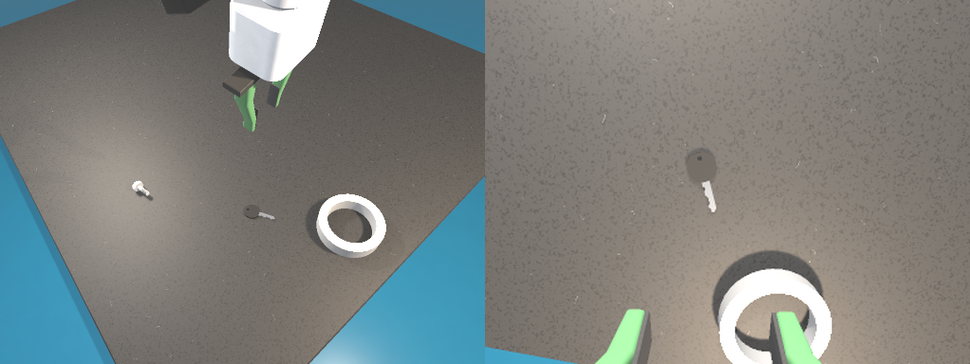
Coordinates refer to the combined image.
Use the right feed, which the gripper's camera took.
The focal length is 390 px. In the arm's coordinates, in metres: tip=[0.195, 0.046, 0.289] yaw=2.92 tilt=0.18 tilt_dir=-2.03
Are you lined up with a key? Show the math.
Key: at (703, 174)
Going straight down, the gripper lands at: (700, 190)
Error right in the image ~ 0.002 m
Error up in the image ~ 0.016 m
Image right, in the arm's axes = (cos(yaw), sin(yaw)) = (cos(2.92), sin(2.92)) = (-0.976, 0.220)
Image up, in the arm's axes = (-sin(yaw), cos(yaw)) = (-0.220, -0.976)
Move = error right * image right + error up * image up = 0.002 * (-0.976, 0.220) + 0.016 * (-0.220, -0.976) = (-0.005, -0.015) m
Goal = tip + move = (0.195, 0.046) + (-0.005, -0.015) = (0.190, 0.031) m
Length of the move = sqrt((-0.005)**2 + (-0.015)**2) = 0.016 m
Lined up (within 0.02 m)? 0.016 < 0.02, so yes
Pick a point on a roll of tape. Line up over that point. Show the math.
Roll of tape: at (755, 289)
Going straight down, the gripper lands at: (700, 190)
Error right in the image ~ 0.050 m
Error up in the image ~ -0.084 m
Image right, in the arm's axes = (cos(yaw), sin(yaw)) = (cos(2.92), sin(2.92)) = (-0.976, 0.220)
Image up, in the arm's axes = (-sin(yaw), cos(yaw)) = (-0.220, -0.976)
Move = error right * image right + error up * image up = 0.050 * (-0.976, 0.220) + (-0.084) * (-0.220, -0.976) = (-0.030, 0.093) m
Goal = tip + move = (0.195, 0.046) + (-0.030, 0.093) = (0.165, 0.139) m
Length of the move = sqrt((-0.030)**2 + 0.093**2) = 0.098 m
Lined up before moving (within 0.02 m)? 0.098 >= 0.02, so no
